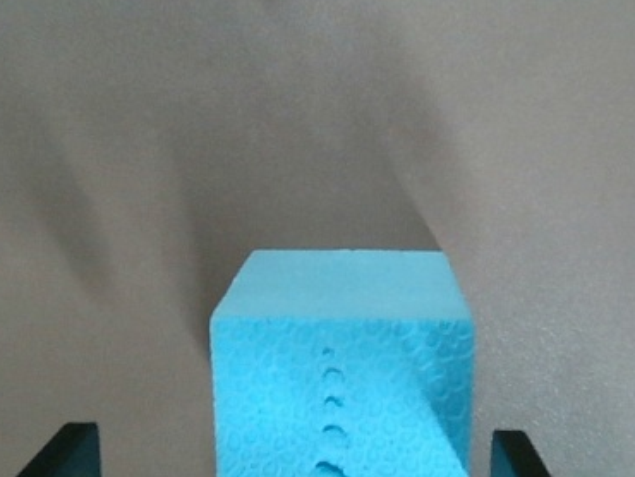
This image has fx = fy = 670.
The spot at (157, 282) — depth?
21.2 cm
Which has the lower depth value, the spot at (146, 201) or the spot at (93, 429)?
The spot at (93, 429)
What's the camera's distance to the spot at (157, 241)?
20.9 cm
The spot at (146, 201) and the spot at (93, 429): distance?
7.8 cm
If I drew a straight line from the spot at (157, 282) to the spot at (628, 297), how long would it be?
14.7 cm
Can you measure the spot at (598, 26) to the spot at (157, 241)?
14.6 cm
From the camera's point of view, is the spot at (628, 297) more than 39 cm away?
No
